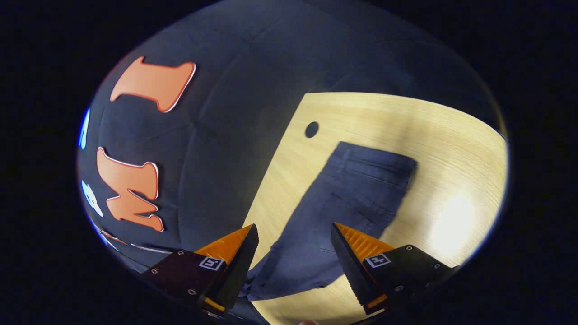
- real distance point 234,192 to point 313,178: 30.3 cm
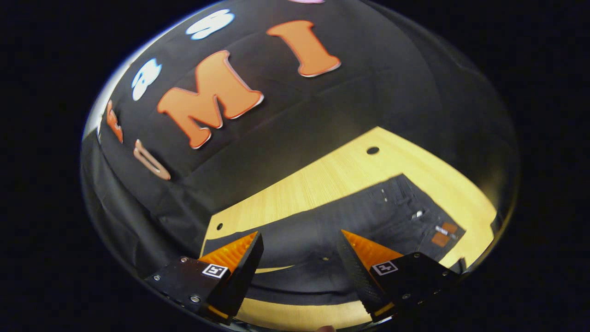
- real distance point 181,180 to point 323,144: 72.8 cm
